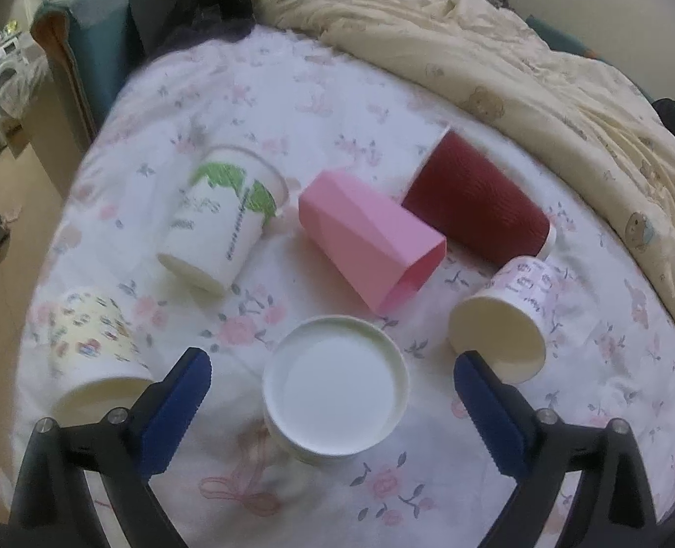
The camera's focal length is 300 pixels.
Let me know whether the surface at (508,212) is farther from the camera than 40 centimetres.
No
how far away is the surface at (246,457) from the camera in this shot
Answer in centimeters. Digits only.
14.3
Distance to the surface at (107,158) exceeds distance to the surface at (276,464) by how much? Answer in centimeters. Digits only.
8.8
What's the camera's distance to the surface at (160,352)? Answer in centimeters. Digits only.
16.3
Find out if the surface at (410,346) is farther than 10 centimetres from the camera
Yes
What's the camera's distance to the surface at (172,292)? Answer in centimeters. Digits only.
18.6
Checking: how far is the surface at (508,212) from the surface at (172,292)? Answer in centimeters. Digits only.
25.2
